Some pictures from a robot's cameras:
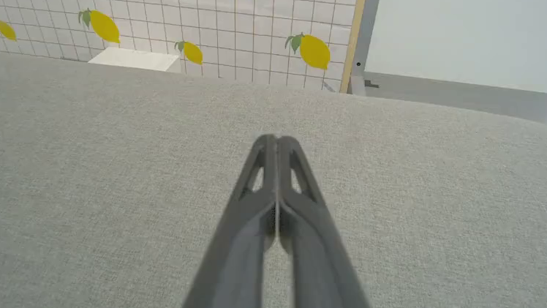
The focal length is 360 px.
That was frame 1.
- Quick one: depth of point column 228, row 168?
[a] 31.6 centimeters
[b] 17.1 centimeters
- a
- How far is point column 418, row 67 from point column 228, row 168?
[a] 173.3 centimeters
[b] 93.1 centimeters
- b
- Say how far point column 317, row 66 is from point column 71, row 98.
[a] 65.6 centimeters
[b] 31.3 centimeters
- a
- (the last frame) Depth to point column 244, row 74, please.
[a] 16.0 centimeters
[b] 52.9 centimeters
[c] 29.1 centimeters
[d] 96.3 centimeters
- d
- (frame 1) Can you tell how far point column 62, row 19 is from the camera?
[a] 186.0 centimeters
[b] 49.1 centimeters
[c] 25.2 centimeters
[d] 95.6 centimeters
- d
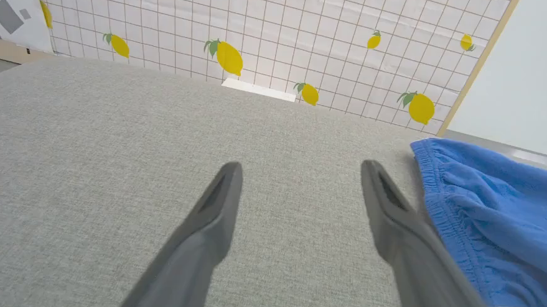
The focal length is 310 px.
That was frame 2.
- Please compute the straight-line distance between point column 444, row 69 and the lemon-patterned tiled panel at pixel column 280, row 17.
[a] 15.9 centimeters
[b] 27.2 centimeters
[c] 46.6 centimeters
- c
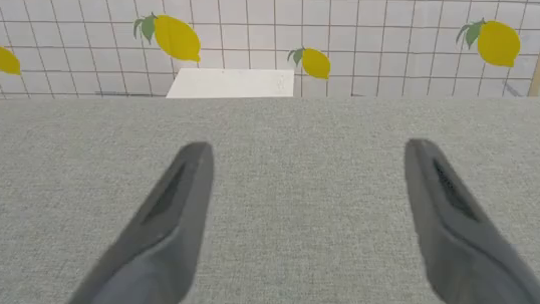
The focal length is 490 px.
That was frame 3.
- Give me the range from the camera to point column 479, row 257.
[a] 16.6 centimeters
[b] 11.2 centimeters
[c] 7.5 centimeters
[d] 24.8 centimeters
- c
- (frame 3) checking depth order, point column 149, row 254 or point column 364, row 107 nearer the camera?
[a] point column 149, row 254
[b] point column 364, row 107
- a
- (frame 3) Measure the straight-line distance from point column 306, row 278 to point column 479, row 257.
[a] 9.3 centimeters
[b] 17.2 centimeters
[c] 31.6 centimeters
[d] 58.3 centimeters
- b
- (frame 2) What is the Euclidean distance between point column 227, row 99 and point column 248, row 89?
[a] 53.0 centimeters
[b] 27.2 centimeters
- a
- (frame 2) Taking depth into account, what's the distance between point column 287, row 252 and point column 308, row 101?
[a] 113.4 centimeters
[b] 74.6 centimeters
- b
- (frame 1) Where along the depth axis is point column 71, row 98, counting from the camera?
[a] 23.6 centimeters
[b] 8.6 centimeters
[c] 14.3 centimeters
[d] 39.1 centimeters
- d
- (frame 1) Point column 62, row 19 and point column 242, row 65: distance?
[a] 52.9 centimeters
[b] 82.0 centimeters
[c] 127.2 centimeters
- a
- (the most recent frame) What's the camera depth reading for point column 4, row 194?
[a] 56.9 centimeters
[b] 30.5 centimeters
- b
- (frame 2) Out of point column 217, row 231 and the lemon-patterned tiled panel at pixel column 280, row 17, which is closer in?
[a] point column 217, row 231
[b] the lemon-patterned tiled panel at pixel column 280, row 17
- a
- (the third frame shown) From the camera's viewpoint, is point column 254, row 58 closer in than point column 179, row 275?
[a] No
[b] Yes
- a
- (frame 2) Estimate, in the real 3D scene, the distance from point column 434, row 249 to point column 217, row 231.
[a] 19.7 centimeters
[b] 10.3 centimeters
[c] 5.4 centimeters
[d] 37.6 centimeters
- c
